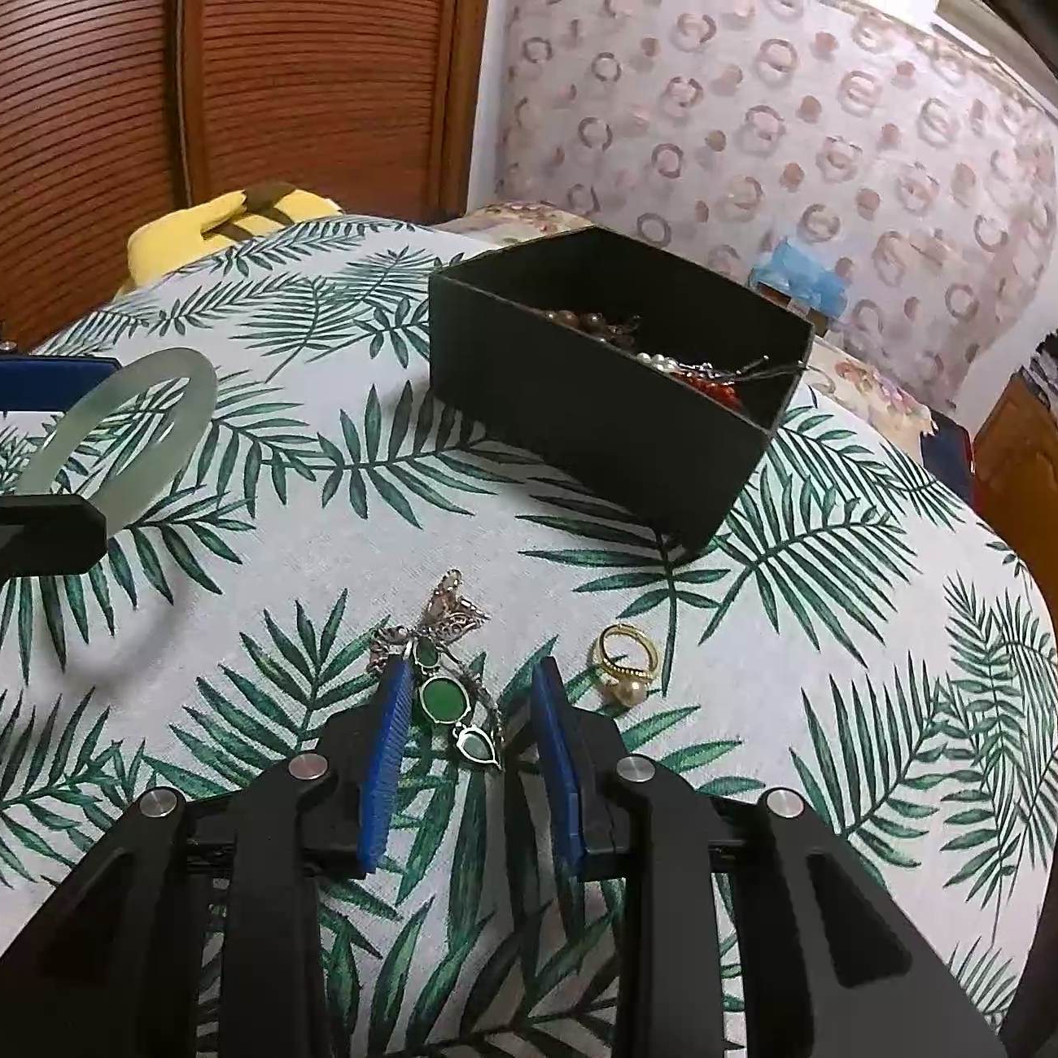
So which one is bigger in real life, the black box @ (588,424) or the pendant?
black box
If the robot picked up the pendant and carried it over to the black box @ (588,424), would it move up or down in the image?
up
